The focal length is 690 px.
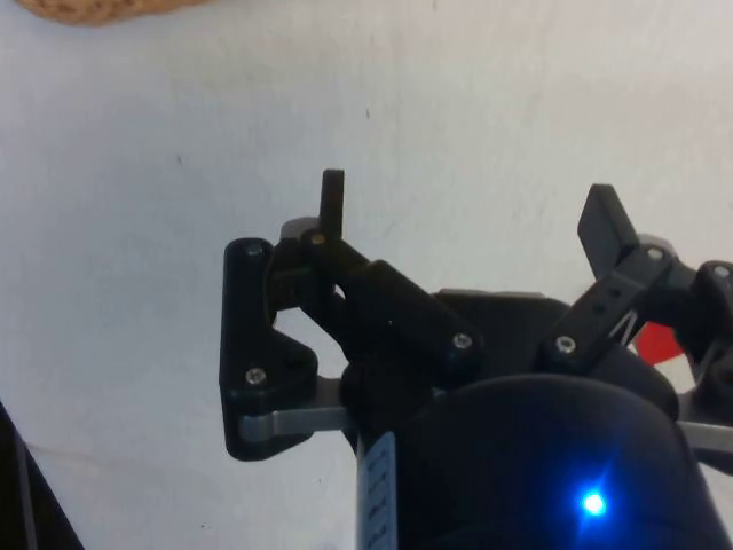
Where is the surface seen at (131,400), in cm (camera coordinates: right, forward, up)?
(-18.5, 54.4, -8.8)

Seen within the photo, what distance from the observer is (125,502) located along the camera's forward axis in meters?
0.633

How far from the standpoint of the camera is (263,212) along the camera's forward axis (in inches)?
17.25

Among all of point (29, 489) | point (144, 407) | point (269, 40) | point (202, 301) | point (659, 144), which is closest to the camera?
point (269, 40)

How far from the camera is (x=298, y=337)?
1.676 ft

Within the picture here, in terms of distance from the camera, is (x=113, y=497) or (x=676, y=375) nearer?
(x=676, y=375)

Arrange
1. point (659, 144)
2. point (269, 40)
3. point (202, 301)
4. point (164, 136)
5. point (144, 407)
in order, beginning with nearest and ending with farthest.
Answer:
point (269, 40)
point (164, 136)
point (659, 144)
point (202, 301)
point (144, 407)

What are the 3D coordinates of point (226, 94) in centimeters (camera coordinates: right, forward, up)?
(-7.9, 38.6, 10.6)

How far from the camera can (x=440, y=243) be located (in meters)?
0.465

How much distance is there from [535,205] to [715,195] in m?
0.117

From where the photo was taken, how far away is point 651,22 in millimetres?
377

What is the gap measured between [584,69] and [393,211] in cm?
13.8

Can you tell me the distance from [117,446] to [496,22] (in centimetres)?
44.0

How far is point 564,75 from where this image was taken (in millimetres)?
393

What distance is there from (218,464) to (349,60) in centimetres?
37.8

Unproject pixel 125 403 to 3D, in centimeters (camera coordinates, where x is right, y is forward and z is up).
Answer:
(-19.0, 54.6, -9.1)

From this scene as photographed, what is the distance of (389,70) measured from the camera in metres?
0.383

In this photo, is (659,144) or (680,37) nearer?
(680,37)

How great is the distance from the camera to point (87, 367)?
1.695 ft

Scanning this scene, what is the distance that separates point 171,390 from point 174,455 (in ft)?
0.276

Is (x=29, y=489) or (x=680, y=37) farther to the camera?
(x=29, y=489)

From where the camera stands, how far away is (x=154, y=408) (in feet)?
1.812

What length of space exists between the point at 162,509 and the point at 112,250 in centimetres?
30.2
